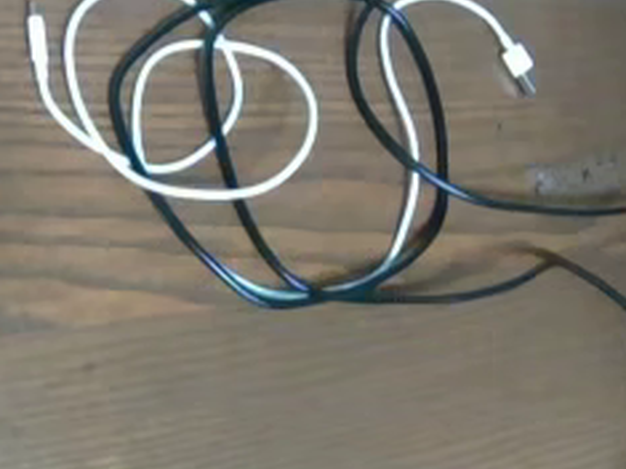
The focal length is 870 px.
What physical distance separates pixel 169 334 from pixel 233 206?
0.067 m

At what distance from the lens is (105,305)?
33.4cm

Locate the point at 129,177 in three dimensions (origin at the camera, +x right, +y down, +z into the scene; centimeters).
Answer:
(-7.6, -2.4, 35.5)

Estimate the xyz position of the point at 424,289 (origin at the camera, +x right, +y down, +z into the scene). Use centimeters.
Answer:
(5.0, 2.7, 43.1)

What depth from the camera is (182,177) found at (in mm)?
370

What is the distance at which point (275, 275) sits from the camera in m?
0.385

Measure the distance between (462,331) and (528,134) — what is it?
12.4cm

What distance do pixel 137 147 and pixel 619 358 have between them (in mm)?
286

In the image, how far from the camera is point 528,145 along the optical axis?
498 millimetres

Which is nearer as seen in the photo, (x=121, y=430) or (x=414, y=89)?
(x=121, y=430)

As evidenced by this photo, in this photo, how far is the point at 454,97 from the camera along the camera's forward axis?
1.561ft

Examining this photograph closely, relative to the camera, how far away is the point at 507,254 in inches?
18.44

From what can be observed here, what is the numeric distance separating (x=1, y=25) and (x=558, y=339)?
0.313 meters

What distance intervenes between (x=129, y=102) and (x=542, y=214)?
0.773 ft

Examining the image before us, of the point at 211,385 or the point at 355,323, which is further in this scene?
the point at 355,323

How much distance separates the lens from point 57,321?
32.1cm

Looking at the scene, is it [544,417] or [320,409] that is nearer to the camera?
[320,409]

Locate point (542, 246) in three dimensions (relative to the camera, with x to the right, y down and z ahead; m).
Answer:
(0.114, 0.008, 0.485)

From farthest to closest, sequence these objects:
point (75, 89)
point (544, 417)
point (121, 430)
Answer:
point (544, 417) > point (75, 89) > point (121, 430)

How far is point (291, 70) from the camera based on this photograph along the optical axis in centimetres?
41.8

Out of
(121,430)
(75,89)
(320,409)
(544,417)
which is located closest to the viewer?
(121,430)

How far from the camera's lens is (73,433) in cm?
31.3

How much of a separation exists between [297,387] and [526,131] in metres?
0.208
